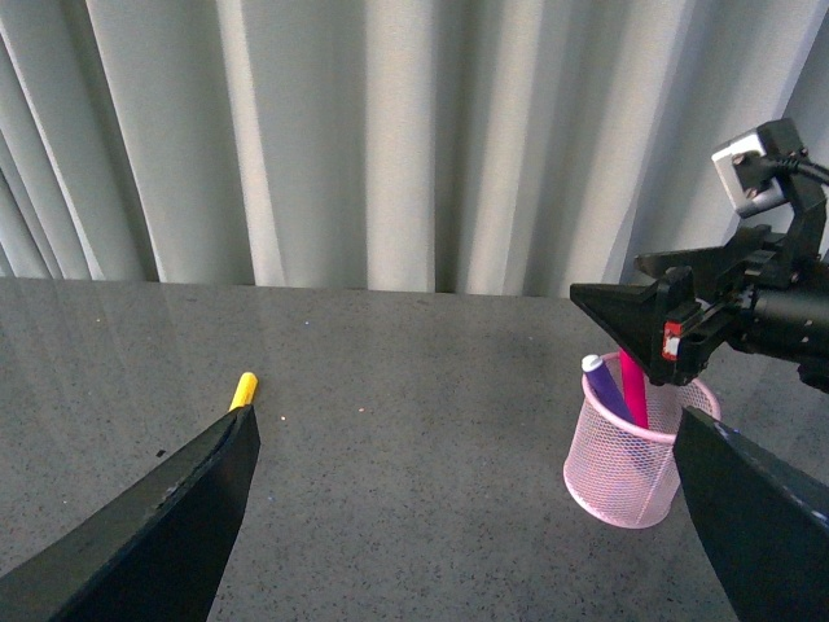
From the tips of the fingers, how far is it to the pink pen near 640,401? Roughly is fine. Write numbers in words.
thirty centimetres
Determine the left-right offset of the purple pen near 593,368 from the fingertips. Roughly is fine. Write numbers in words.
eleven centimetres right
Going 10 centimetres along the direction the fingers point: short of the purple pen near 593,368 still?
yep
